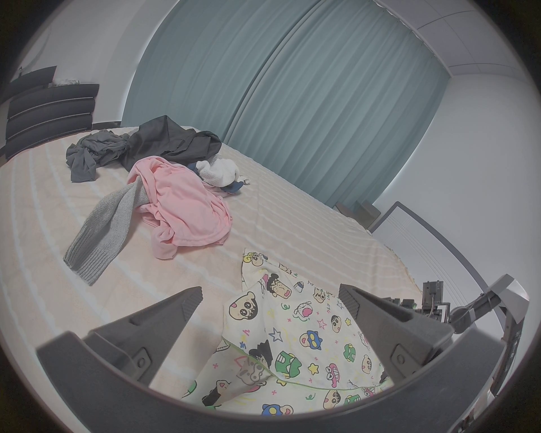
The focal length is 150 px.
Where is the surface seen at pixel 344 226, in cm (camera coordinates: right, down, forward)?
(53.3, 7.0, 97.0)

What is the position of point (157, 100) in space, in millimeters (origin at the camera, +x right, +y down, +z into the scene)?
(-1271, -1302, 1100)

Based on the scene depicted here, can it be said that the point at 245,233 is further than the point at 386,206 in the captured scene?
No

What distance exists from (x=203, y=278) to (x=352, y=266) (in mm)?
618

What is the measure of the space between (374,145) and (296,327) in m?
1.689

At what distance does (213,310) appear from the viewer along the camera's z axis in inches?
7.92

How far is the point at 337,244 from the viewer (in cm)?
69.3

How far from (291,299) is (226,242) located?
198 millimetres

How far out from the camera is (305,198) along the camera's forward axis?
1037 mm

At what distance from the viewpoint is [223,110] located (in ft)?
3.811

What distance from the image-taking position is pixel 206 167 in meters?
0.342

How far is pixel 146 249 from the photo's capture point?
0.688 feet

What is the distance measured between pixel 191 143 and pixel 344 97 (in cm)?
143.3

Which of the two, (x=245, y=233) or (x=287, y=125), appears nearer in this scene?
(x=245, y=233)

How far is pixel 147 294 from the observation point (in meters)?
0.161

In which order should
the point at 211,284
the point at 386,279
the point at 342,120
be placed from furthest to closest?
1. the point at 342,120
2. the point at 386,279
3. the point at 211,284

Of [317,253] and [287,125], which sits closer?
[317,253]

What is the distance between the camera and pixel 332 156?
4.244 ft

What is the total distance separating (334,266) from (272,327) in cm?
37.2

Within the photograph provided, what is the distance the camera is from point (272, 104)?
111.4 centimetres

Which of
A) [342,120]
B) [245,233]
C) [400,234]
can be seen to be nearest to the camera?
[245,233]

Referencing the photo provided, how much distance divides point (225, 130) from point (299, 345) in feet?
5.151

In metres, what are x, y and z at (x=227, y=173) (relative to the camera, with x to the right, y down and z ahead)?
(-0.127, -0.127, 0.414)
